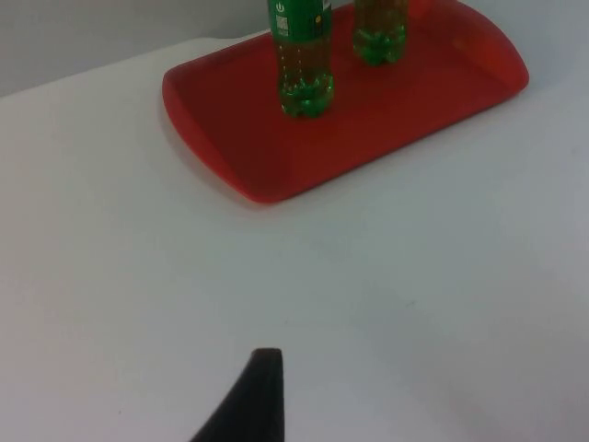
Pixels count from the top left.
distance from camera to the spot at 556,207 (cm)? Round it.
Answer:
52 centimeters
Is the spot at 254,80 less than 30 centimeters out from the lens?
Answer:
No
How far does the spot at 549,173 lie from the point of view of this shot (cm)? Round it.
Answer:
55 centimeters
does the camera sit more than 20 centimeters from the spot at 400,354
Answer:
Yes
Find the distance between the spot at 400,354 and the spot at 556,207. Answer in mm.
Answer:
213 millimeters
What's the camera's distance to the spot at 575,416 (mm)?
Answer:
396 millimeters
